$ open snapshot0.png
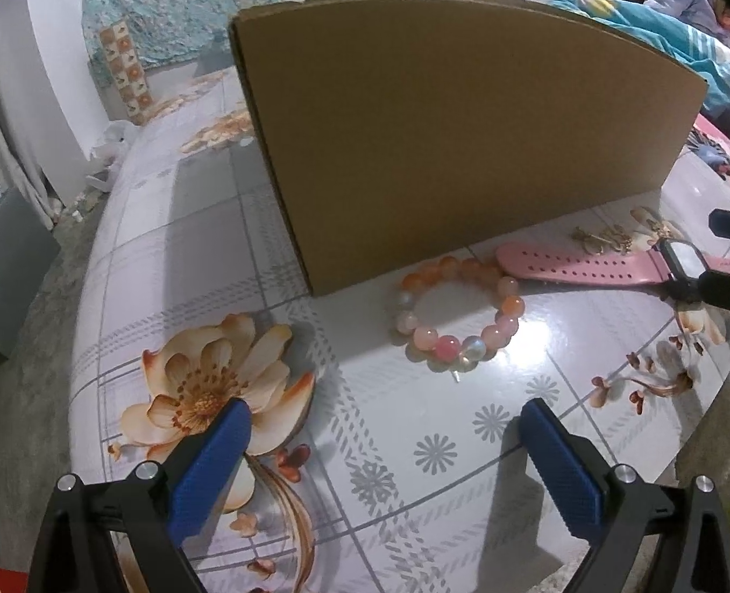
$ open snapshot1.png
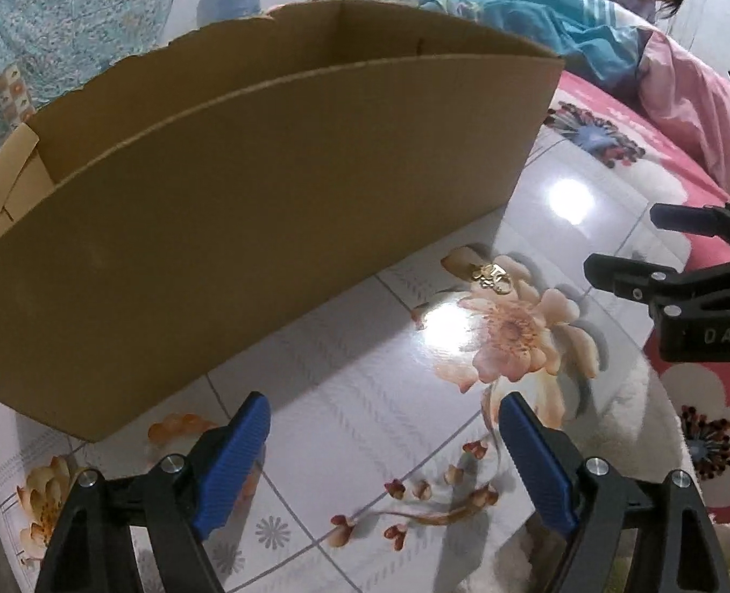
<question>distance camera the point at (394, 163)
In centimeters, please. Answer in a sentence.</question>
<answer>The point at (394, 163) lies at roughly 11.4 centimetres from the camera.</answer>
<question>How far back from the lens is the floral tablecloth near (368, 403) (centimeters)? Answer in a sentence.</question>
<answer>The depth at the floral tablecloth near (368, 403) is 13.7 centimetres.</answer>
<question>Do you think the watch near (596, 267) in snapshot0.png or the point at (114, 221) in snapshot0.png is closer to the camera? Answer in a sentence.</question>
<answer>When the watch near (596, 267) in snapshot0.png and the point at (114, 221) in snapshot0.png are compared by distance to the camera, the closer is the watch near (596, 267) in snapshot0.png.</answer>
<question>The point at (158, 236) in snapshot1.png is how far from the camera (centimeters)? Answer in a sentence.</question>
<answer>The point at (158, 236) in snapshot1.png has a depth from the camera of 7.6 centimetres.</answer>
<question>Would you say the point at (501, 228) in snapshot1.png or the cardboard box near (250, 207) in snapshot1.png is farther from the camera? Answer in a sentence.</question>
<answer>As for the point at (501, 228) in snapshot1.png and the cardboard box near (250, 207) in snapshot1.png, the farther away is the point at (501, 228) in snapshot1.png.</answer>
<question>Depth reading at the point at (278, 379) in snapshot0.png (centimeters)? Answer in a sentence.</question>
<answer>The point at (278, 379) in snapshot0.png is at a depth of 12.5 centimetres.</answer>
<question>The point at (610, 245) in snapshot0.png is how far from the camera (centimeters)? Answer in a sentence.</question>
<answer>The z-distance from the camera to the point at (610, 245) in snapshot0.png is 15.3 centimetres.</answer>
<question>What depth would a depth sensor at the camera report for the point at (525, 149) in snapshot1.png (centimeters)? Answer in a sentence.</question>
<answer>The point at (525, 149) in snapshot1.png appears at a camera distance of 16.8 centimetres.</answer>
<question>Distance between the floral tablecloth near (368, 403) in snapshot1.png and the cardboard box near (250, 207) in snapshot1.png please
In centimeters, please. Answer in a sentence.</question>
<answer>The real-world distance between the floral tablecloth near (368, 403) in snapshot1.png and the cardboard box near (250, 207) in snapshot1.png is approximately 9.3 centimetres.</answer>
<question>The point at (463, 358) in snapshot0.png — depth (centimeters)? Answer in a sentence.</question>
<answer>The z-distance from the camera to the point at (463, 358) in snapshot0.png is 12.5 centimetres.</answer>
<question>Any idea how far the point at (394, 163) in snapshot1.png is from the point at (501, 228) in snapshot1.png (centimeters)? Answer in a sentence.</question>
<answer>A string stretched from the point at (394, 163) in snapshot1.png to the point at (501, 228) in snapshot1.png would measure 11.5 centimetres.</answer>
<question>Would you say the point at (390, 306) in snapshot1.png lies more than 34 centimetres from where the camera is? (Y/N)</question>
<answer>N.</answer>
